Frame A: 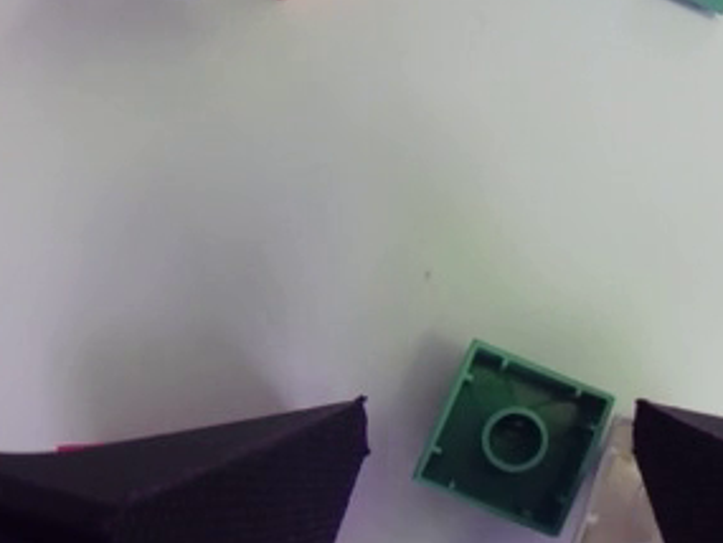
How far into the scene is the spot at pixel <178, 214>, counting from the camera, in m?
The spot at pixel <178, 214> appears at a camera distance of 0.159 metres.
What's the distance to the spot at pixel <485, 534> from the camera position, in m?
The z-distance from the camera to the spot at pixel <485, 534> is 0.123 metres.
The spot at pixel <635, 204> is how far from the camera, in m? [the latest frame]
Along the camera's viewing axis, the spot at pixel <635, 204> is 0.136 metres out.
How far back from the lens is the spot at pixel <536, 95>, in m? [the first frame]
Seen from the camera, the spot at pixel <536, 95> lies at a depth of 0.149 metres.
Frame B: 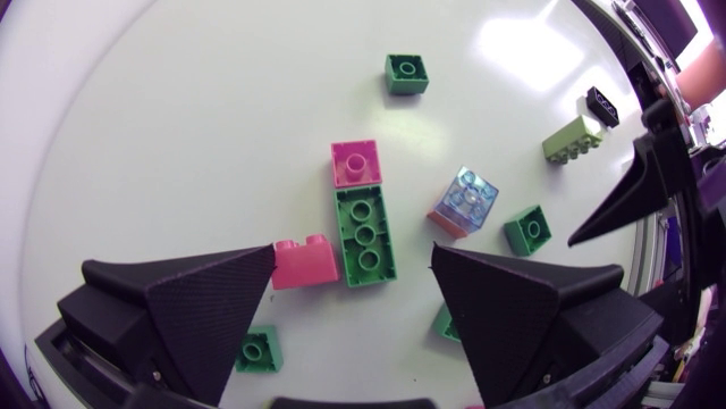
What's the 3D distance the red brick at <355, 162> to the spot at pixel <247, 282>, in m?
Straight-line distance, the red brick at <355, 162> to the spot at pixel <247, 282>: 0.111 metres.
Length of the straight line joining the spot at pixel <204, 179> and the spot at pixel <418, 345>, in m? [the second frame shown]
distance from the spot at pixel <204, 179> to the spot at pixel <418, 345> is roughly 0.211 metres
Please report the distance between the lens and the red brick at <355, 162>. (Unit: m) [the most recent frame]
The camera is separated from the red brick at <355, 162> by 0.175 metres.
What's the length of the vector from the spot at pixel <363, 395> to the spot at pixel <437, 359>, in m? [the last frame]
A string stretched from the spot at pixel <363, 395> to the spot at pixel <437, 359> would measure 0.062 metres.
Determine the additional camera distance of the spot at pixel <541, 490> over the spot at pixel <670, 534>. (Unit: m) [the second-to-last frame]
Along the optical axis, the spot at pixel <541, 490> is offset behind the spot at pixel <670, 534> by 0.028 metres.
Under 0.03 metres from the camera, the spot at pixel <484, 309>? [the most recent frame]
nope
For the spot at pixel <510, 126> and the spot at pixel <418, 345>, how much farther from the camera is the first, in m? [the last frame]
Relative to the spot at pixel <418, 345>, the spot at pixel <510, 126> is further back by 0.051 metres.
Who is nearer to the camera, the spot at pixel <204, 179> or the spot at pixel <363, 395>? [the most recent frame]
For the spot at pixel <204, 179> versus the spot at pixel <363, 395>, closer to the camera is the spot at pixel <363, 395>.
